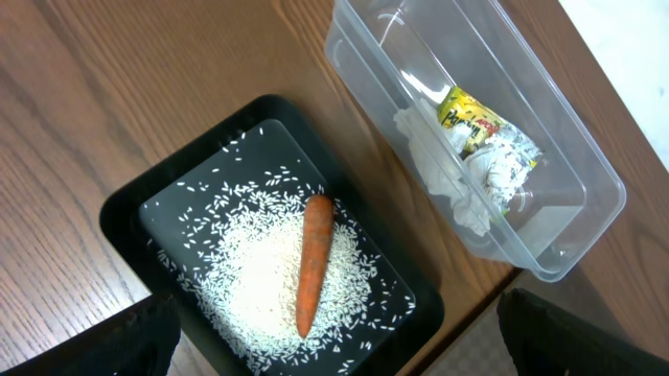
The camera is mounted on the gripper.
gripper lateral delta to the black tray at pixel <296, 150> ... 4.0 cm to the left
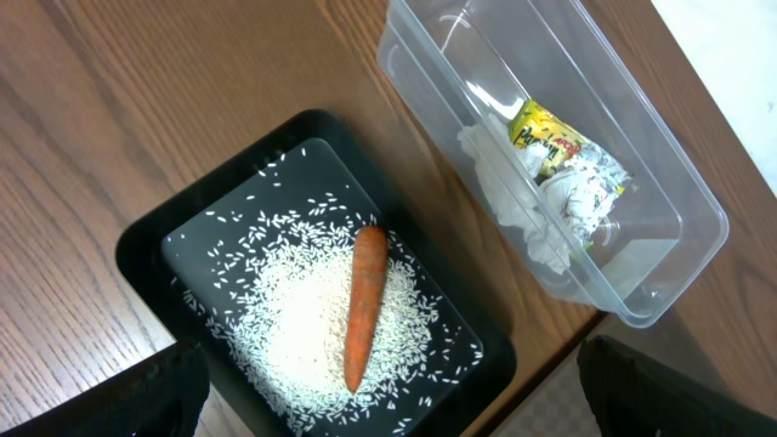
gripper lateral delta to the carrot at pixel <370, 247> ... 1.5 cm to the left
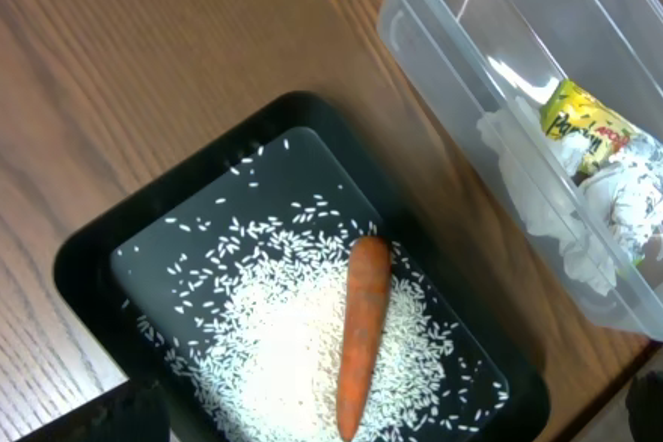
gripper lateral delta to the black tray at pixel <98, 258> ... 18.1 cm to the left
